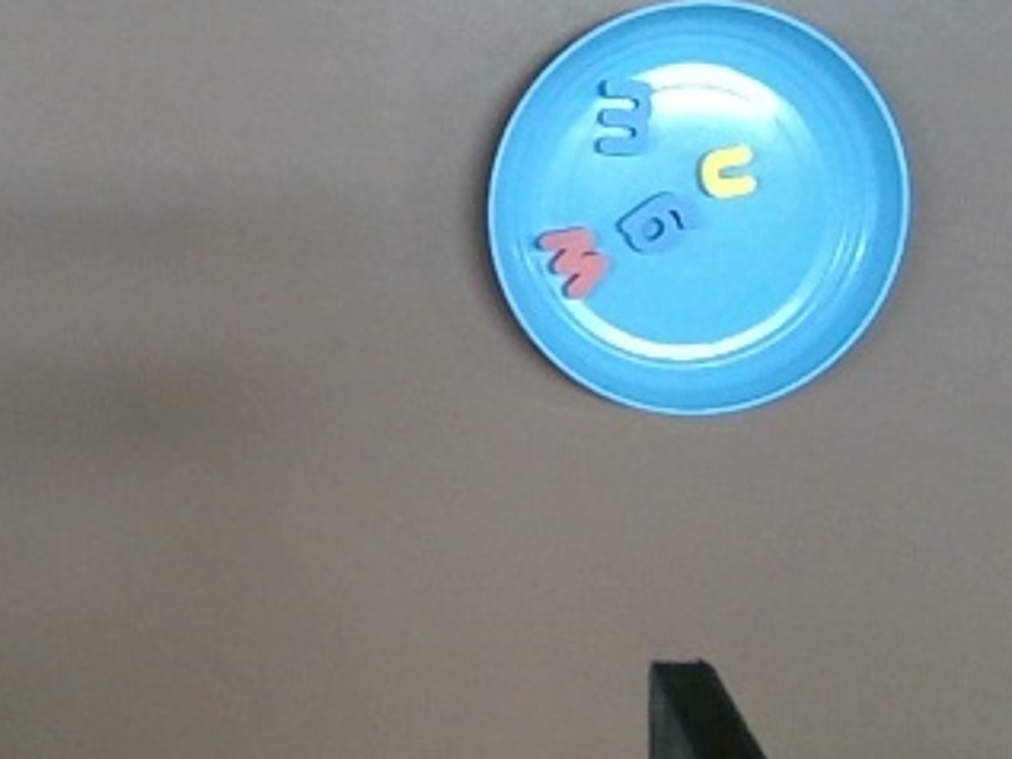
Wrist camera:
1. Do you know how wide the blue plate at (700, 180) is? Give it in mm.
Approx. 198 mm
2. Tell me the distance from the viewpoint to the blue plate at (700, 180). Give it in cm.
Approx. 59.8 cm
